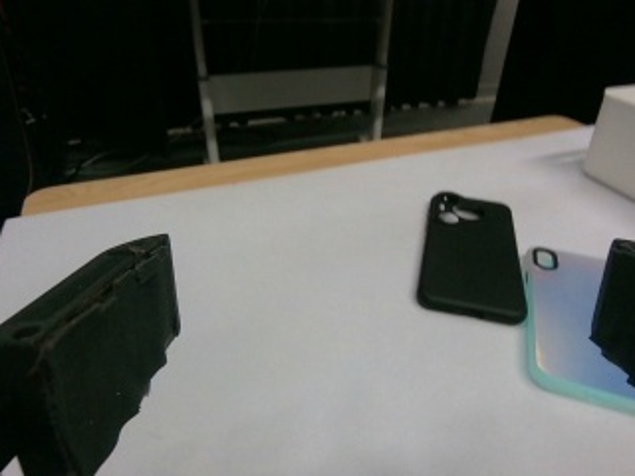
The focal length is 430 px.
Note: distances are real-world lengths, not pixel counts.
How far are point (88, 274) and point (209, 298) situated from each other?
0.24m

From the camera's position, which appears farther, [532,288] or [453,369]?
[532,288]

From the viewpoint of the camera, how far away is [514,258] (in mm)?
336

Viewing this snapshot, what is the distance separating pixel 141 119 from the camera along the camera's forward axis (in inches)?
65.65

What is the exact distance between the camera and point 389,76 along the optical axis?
7.912 feet

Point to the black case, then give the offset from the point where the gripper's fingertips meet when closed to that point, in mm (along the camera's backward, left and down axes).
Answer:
(471,258), offset (-222, -105, 9)

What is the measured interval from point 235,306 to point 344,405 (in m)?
0.11

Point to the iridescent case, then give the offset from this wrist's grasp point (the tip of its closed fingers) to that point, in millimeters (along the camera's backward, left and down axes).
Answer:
[574,332], offset (-167, -157, 56)

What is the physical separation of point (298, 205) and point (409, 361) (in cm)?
20.4

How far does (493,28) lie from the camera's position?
251.5 centimetres

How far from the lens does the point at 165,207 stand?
410 millimetres

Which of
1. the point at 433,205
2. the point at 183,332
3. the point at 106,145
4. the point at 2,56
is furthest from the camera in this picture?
the point at 106,145

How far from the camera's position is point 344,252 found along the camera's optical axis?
356mm

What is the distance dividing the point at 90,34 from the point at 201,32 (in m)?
0.37

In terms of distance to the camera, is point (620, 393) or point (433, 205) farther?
point (433, 205)

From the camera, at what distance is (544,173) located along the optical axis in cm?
48.9

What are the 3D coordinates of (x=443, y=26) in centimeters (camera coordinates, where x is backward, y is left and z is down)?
(-235.9, -70.6, -118.1)

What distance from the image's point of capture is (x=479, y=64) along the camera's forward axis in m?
2.58

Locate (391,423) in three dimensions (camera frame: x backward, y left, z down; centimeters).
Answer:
(-23.0, -4.1, 10.0)
